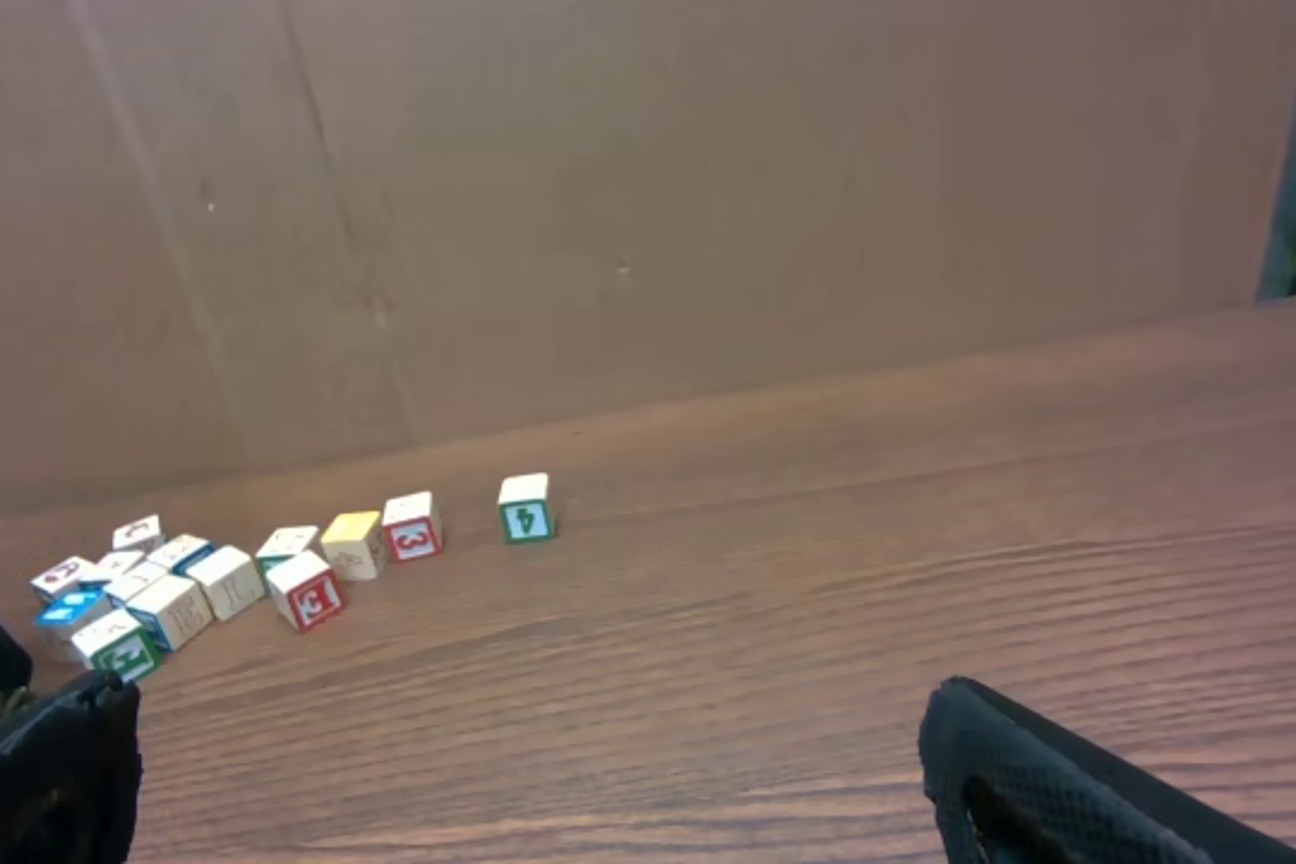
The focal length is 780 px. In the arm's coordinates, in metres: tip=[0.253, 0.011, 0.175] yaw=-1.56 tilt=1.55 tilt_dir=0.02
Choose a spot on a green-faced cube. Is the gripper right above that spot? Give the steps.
Green-faced cube: pixel (526, 517)
Going straight down, the gripper lands: below the picture
Error right in the picture ~ -0.052 m
Error up in the picture ~ 0.336 m
Picture right, in the arm's axes = (cos(yaw), sin(yaw)) = (cos(-1.56), sin(-1.56)) = (0.011, -1.000)
Picture up, in the arm's axes = (-sin(yaw), cos(yaw)) = (1.000, 0.011)
Move = error right * picture right + error up * picture up = -0.052 * (0.011, -1.000) + 0.336 * (1.000, 0.011) = (0.335, 0.056) m
New position = tip + move = (0.253, 0.011) + (0.335, 0.056) = (0.588, 0.067) m
Distance to move = sqrt(0.335**2 + 0.056**2) = 0.340 m
Lined up (within 0.02 m)? 0.340 >= 0.02, so no
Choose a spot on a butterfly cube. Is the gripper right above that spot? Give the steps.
Butterfly cube: pixel (303, 579)
Going straight down, the gripper lands: below the picture
Error right in the picture ~ -0.176 m
Error up in the picture ~ 0.286 m
Picture right, in the arm's axes = (cos(yaw), sin(yaw)) = (cos(-1.56), sin(-1.56)) = (0.011, -1.000)
Picture up, in the arm's axes = (-sin(yaw), cos(yaw)) = (1.000, 0.011)
Move = error right * picture right + error up * picture up = -0.176 * (0.011, -1.000) + 0.286 * (1.000, 0.011) = (0.284, 0.179) m
New position = tip + move = (0.253, 0.011) + (0.284, 0.179) = (0.537, 0.190) m
Distance to move = sqrt(0.284**2 + 0.179**2) = 0.336 m
Lined up (within 0.02 m)? 0.336 >= 0.02, so no
